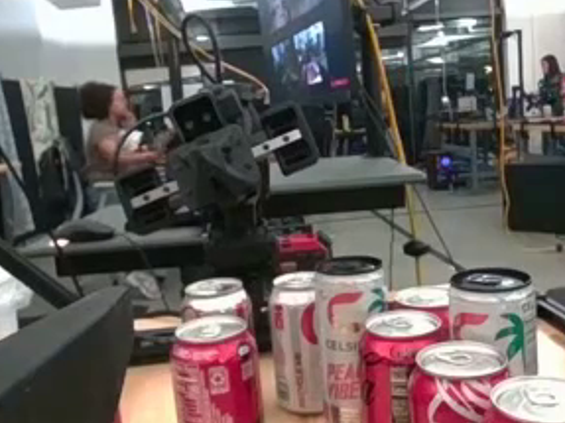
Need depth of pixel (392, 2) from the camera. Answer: 4.882m.
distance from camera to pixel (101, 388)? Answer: About 0.097m.
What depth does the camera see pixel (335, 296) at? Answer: Around 0.486m.
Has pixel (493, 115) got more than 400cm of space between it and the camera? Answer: Yes
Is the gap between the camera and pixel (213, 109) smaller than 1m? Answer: Yes
